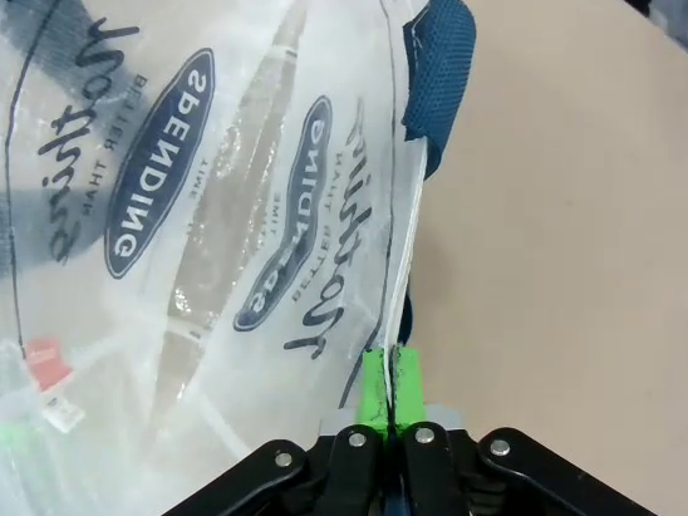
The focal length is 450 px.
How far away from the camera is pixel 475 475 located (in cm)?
8.9

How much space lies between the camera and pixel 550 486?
7.8cm

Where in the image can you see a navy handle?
[436, 47]

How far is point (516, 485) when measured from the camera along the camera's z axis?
0.083 meters

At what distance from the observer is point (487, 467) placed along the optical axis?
8.7 centimetres

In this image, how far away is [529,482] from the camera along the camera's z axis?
0.266 feet

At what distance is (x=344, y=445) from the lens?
96 millimetres

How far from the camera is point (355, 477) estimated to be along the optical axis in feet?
0.284
